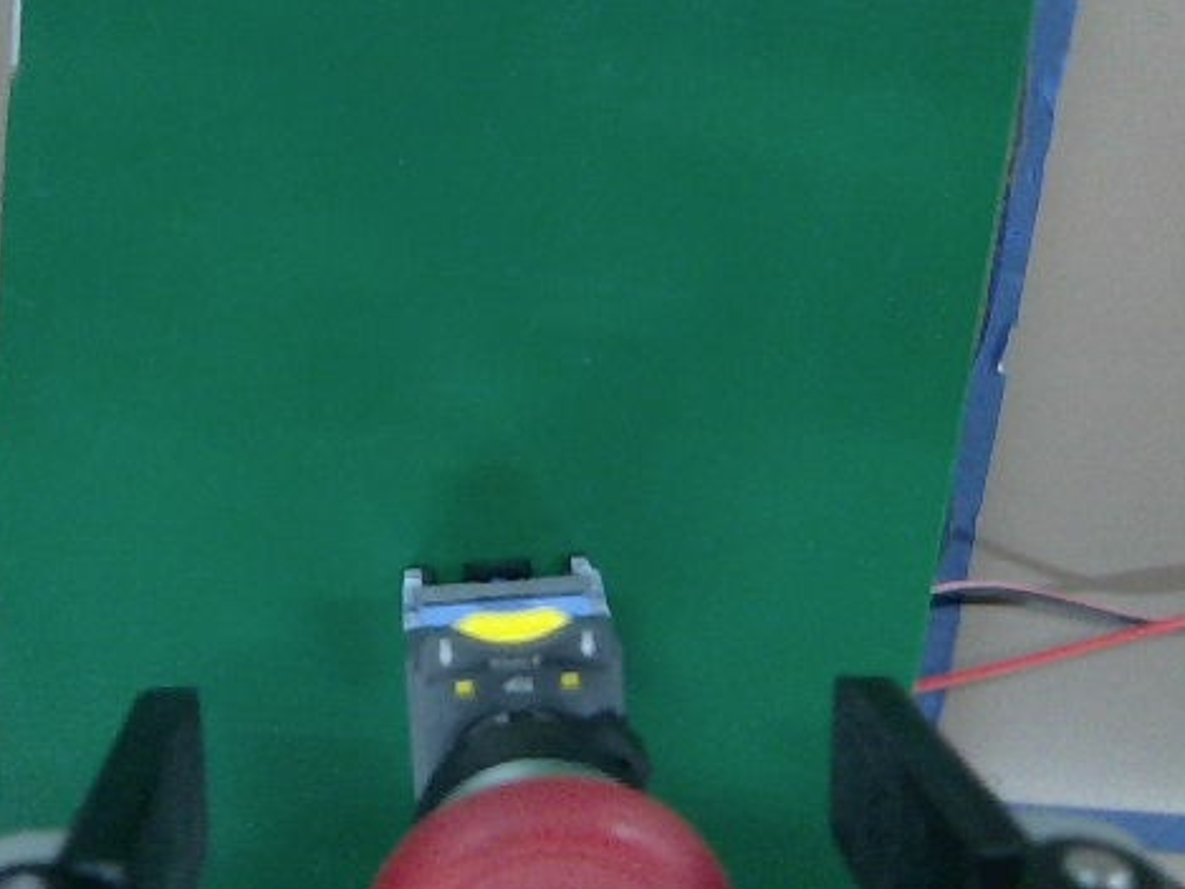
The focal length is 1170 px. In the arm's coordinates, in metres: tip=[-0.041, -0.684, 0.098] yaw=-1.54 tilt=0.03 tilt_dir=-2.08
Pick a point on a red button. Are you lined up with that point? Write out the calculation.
Red button: pixel (547, 839)
Going straight down, the gripper lands at: (513, 729)
Error right in the image ~ 0.001 m
Error up in the image ~ -0.002 m
Image right, in the arm's axes = (cos(yaw), sin(yaw)) = (cos(-1.54), sin(-1.54)) = (0.031, -1.000)
Image up, in the arm's axes = (-sin(yaw), cos(yaw)) = (1.000, 0.031)
Move = error right * image right + error up * image up = 0.001 * (0.031, -1.000) + (-0.002) * (1.000, 0.031) = (-0.002, -0.001) m
Goal = tip + move = (-0.041, -0.684) + (-0.002, -0.001) = (-0.043, -0.685) m
Length of the move = sqrt((-0.002)**2 + (-0.001)**2) = 0.002 m
Lined up (within 0.02 m)? 0.002 < 0.02, so yes
